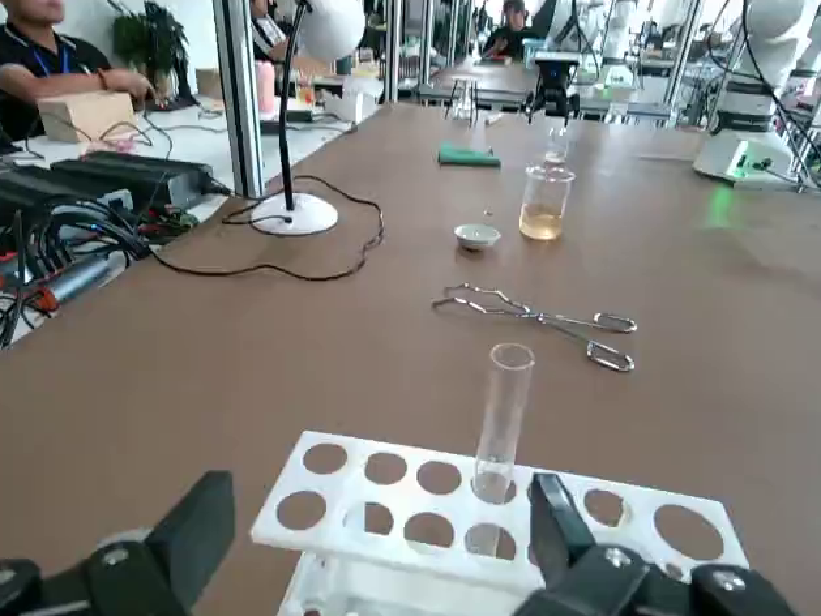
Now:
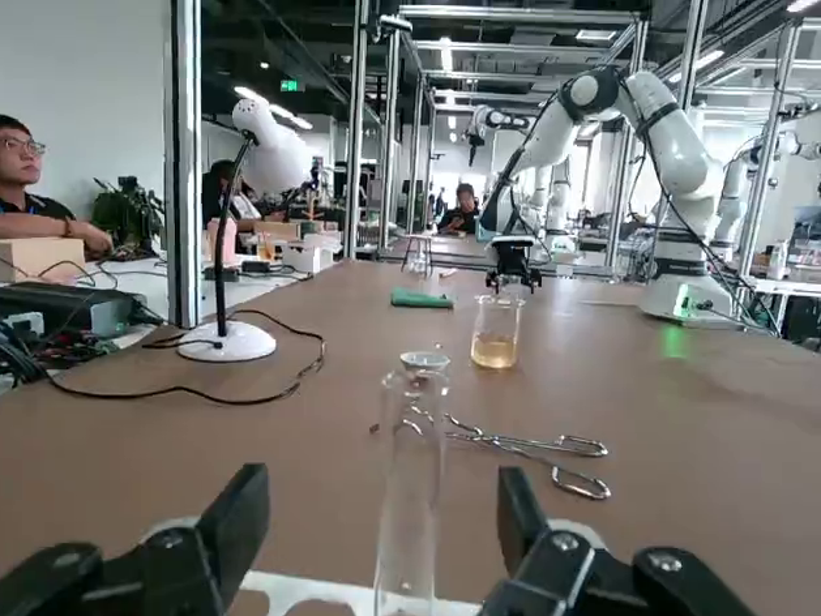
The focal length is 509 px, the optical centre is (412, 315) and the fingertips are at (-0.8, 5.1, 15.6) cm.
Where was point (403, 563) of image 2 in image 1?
[499, 444]
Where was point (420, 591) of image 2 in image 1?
[506, 459]
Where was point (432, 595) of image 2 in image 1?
[512, 462]
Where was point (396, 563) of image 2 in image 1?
[494, 443]
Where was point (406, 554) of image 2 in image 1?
[501, 438]
